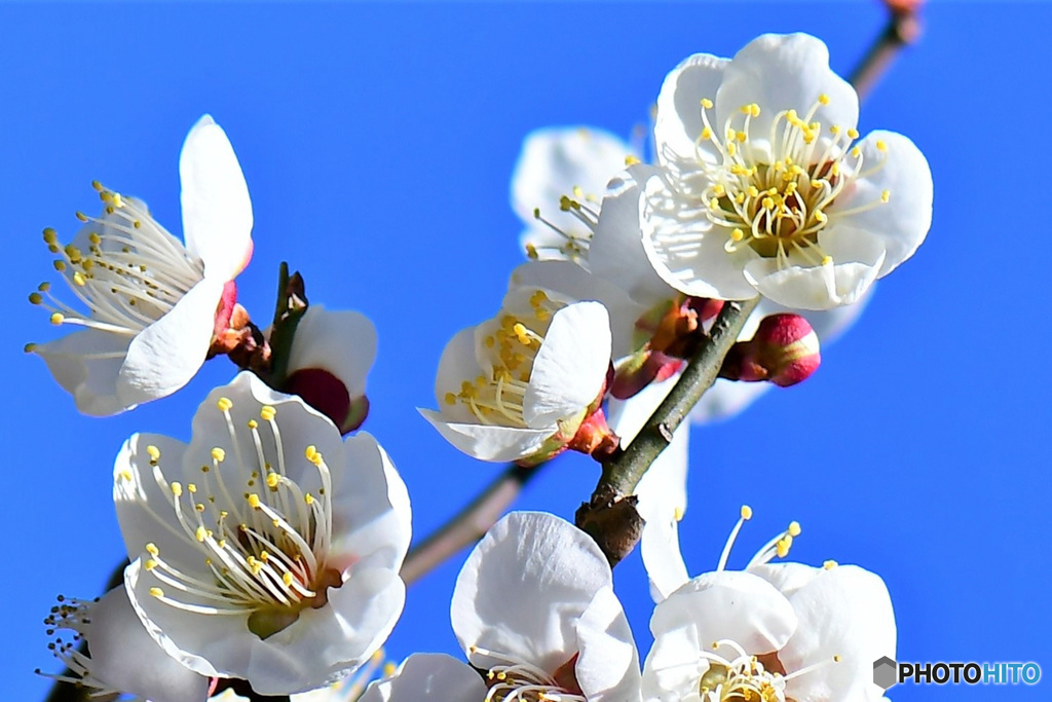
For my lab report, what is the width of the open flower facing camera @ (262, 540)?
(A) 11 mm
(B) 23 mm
(B)
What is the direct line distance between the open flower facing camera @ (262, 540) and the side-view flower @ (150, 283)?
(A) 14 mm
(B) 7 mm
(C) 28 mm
(C)
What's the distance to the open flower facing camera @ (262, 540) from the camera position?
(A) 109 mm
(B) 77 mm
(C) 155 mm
(C)
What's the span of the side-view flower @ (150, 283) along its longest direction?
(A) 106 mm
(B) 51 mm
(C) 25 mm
(C)
